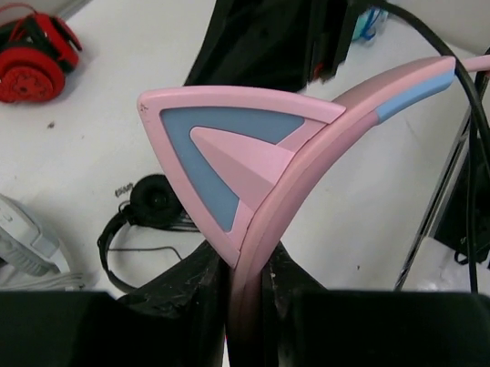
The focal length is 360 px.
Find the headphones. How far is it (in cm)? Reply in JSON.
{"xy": [20, 63], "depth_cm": 49.9}
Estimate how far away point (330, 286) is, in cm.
46.1
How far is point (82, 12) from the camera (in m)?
0.659
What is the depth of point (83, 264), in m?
0.457
